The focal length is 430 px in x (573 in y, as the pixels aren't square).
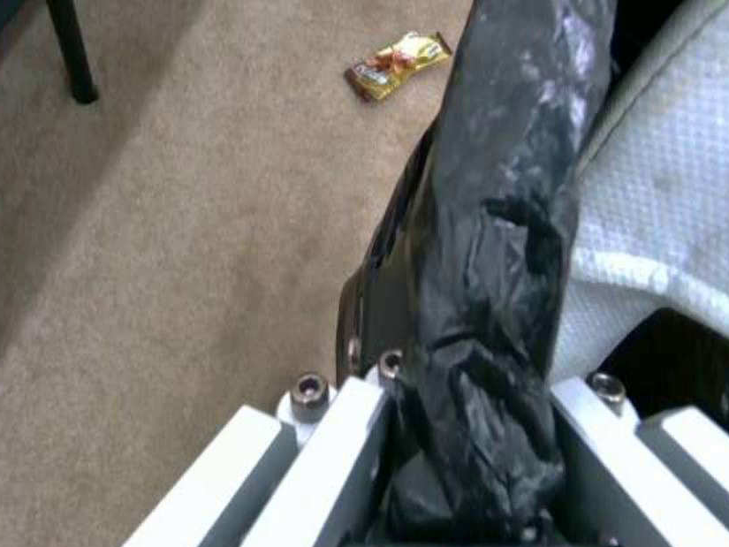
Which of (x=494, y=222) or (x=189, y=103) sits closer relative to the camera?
(x=494, y=222)

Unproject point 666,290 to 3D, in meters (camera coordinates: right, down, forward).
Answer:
(0.103, 0.004, 0.141)

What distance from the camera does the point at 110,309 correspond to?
512 mm

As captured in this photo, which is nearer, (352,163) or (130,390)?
(130,390)

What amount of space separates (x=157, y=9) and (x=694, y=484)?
0.76m

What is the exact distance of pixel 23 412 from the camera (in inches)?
18.02

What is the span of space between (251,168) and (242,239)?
0.09m

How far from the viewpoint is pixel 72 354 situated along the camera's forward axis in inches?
19.13

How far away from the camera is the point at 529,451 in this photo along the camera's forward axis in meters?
0.07

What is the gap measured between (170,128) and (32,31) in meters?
0.19

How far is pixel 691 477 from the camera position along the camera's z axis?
7.0 centimetres

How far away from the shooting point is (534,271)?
0.08m

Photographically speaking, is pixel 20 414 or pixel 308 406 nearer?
pixel 308 406

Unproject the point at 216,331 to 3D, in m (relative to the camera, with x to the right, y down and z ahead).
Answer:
(-0.180, 0.053, 0.543)

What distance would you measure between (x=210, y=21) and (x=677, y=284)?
2.300 ft

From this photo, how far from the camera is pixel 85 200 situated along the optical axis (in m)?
0.54

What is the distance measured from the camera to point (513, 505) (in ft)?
0.22

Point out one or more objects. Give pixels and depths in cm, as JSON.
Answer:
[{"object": "gold-brown snack packet", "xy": [398, 63], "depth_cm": 76.3}]
